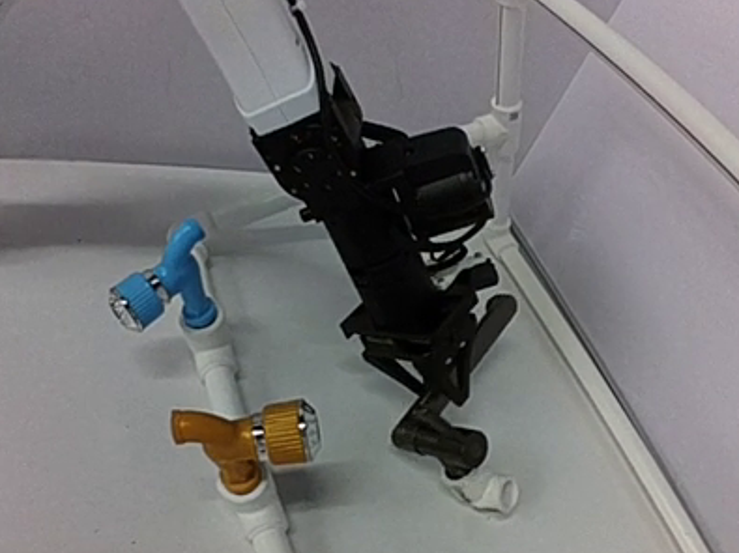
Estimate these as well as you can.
Input: Let me know the depth of pixel 176,492. Use millimetres.
Output: 453 mm.
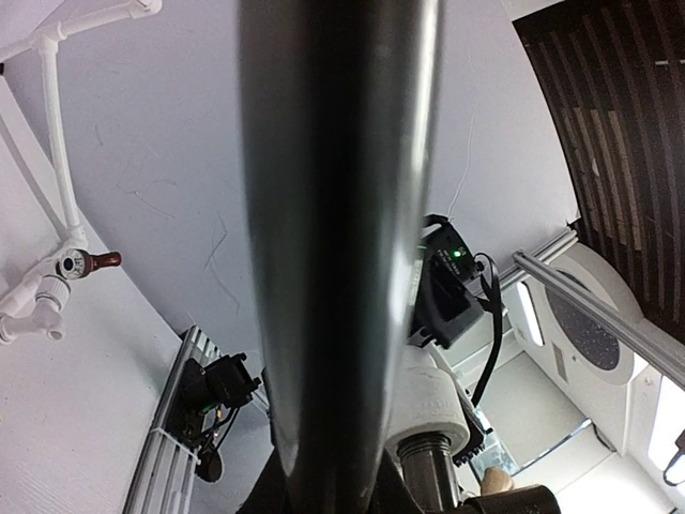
Input: Let me know the depth of pixel 563,140. Use millimetres.
Output: 2153 mm.
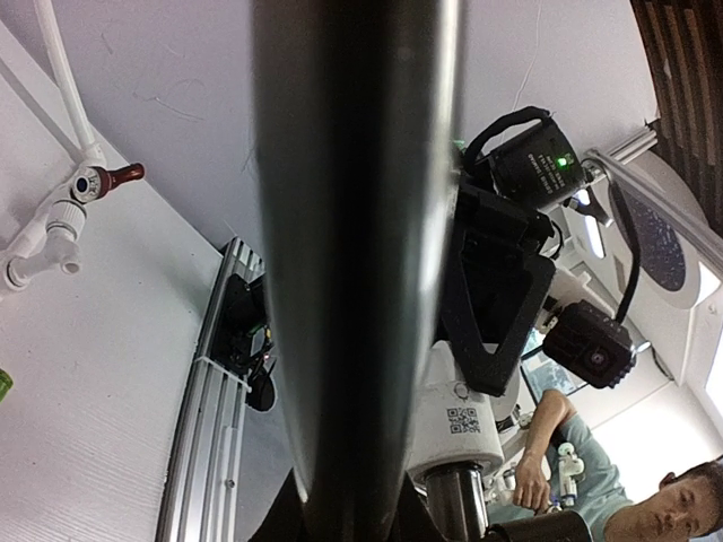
Input: Let me know the depth of pixel 654,338. Use millimetres.
Output: 3709 mm.
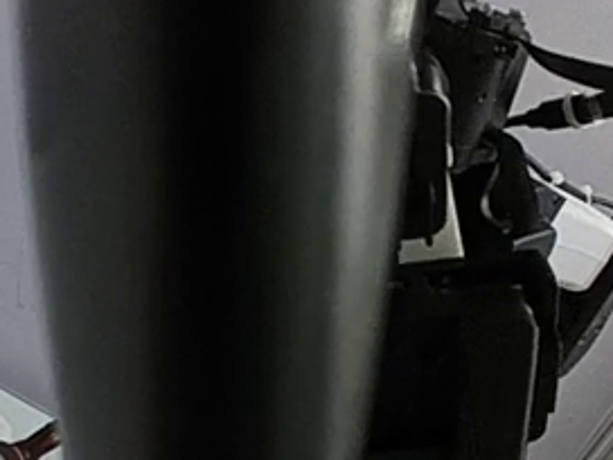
Input: Let me know the depth of pixel 526,409. Use millimetres.
Output: 180 mm.
